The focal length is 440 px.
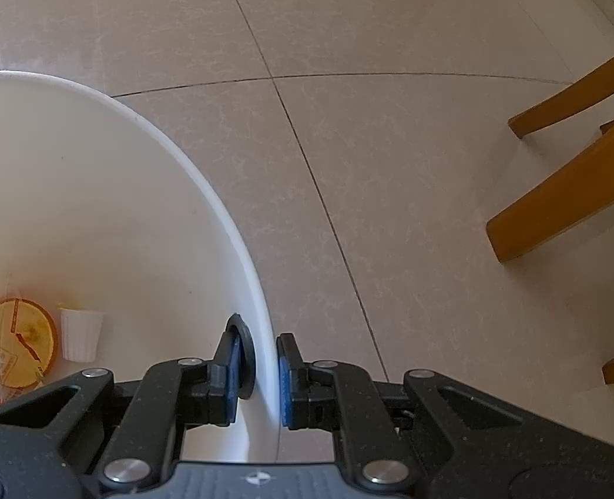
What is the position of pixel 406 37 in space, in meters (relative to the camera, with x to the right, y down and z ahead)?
(0.176, -0.357, 0.658)

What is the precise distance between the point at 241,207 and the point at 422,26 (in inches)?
20.07

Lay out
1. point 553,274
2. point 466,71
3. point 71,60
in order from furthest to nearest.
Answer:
point 466,71
point 553,274
point 71,60

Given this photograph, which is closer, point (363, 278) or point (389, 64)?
point (363, 278)

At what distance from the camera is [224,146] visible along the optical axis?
1.558 ft

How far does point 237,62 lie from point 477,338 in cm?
46.1

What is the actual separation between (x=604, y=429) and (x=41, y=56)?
0.947 m

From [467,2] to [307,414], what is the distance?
97.2cm

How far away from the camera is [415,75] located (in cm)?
62.0

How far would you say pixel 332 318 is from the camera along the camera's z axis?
0.438 metres

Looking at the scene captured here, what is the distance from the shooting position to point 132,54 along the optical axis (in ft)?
1.584

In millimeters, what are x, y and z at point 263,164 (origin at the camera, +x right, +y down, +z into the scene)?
(-49, -96, 481)

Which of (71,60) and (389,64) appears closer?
(71,60)

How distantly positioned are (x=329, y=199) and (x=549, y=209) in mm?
254

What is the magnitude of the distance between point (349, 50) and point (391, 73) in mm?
71

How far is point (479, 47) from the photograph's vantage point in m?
0.723

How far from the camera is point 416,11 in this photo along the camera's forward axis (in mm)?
703

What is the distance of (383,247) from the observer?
0.487m

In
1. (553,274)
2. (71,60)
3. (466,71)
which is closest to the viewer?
(71,60)

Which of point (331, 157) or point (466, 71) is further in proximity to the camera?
point (466, 71)

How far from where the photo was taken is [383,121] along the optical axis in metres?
0.560

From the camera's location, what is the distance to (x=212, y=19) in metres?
0.544

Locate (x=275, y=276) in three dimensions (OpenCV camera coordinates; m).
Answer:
(-0.031, 0.027, 0.437)
